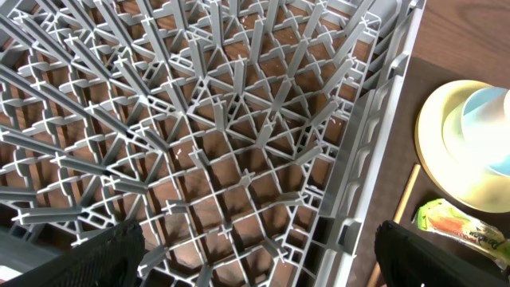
Q: how far do I still have to push forward to be even with the round yellow plate at column 479, row 187
A. 39.1 cm
B. 21.9 cm
A: B.
Q: Operator question: is the round yellow plate at column 479, row 187 to the gripper's left in this view?
A. Yes
B. No
A: B.
